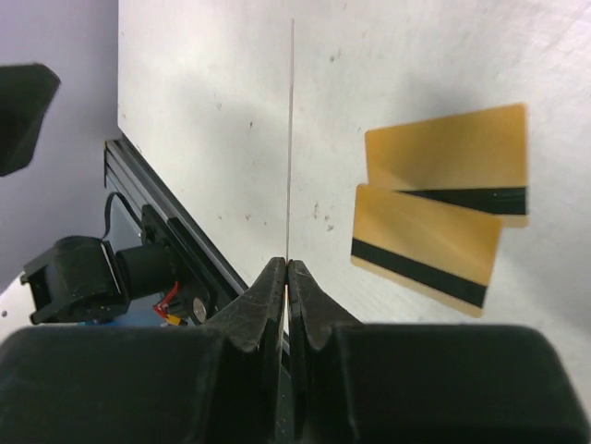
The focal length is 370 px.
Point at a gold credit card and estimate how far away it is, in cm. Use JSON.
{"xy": [434, 247], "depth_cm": 19.3}
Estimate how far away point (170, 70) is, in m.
0.397
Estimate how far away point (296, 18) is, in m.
0.241
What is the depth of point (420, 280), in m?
0.203
